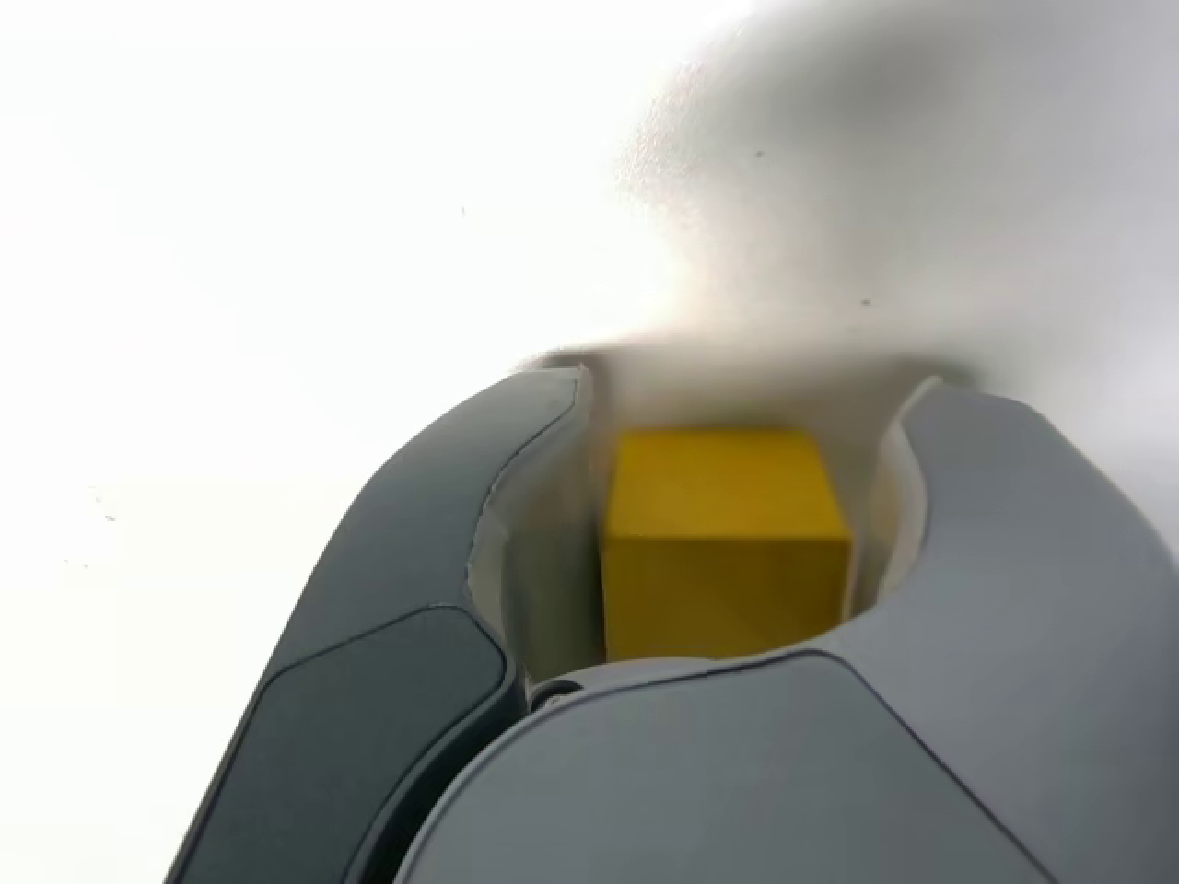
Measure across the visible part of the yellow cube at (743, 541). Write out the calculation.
Actual size ≈ 3.8 cm
Endpoints: (605, 546), (850, 538)
Size in the image = √((850 − 605)² + (546 − 538)²) = 245 px
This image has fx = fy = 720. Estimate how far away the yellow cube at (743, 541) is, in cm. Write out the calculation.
Depth = focal length × actual size ÷ size in the image = 720 × 3.8 ÷ 245 = 11.2 cm
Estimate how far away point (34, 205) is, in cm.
14.2
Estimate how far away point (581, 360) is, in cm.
14.6
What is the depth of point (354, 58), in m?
0.124
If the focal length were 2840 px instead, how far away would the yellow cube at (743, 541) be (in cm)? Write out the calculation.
Depth = focal length × actual size ÷ size in the image = 2840 × 3.8 ÷ 245 = 44.0 cm
